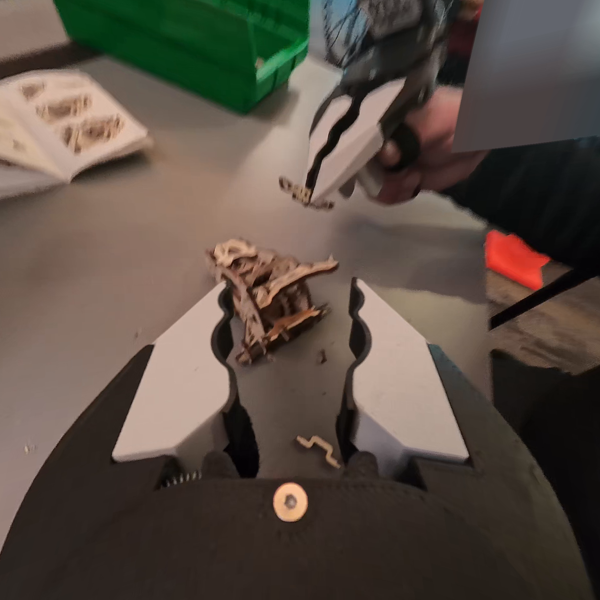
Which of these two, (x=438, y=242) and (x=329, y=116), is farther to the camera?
(x=438, y=242)

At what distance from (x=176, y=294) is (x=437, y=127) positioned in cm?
24.2

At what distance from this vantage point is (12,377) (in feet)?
0.52

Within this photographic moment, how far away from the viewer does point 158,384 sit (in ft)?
0.24

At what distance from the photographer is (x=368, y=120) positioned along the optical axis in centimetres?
19.3

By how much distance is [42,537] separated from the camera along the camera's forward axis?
1.78 inches

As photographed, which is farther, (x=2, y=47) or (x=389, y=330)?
(x=2, y=47)

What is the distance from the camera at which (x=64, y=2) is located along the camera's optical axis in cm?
34.8

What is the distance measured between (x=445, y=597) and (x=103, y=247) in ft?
0.90

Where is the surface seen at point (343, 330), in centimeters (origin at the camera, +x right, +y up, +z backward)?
(3.6, -2.6, -23.6)

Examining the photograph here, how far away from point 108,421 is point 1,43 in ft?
1.77

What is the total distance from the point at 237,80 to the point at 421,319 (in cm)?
36.0

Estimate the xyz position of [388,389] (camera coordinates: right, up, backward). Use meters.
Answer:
(0.024, -0.024, -0.075)

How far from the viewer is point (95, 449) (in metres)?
0.06

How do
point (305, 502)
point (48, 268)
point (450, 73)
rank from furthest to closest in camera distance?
point (450, 73) > point (48, 268) > point (305, 502)

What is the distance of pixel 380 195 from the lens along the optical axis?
0.27 meters

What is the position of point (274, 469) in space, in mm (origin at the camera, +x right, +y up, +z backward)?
(-16, -106, -169)

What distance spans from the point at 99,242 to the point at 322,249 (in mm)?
196

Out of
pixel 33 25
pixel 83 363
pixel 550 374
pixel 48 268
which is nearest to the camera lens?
pixel 83 363

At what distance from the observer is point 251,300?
0.18 m

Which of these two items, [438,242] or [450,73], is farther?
[450,73]

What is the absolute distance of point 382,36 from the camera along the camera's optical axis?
235 millimetres

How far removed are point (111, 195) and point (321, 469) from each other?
0.29m
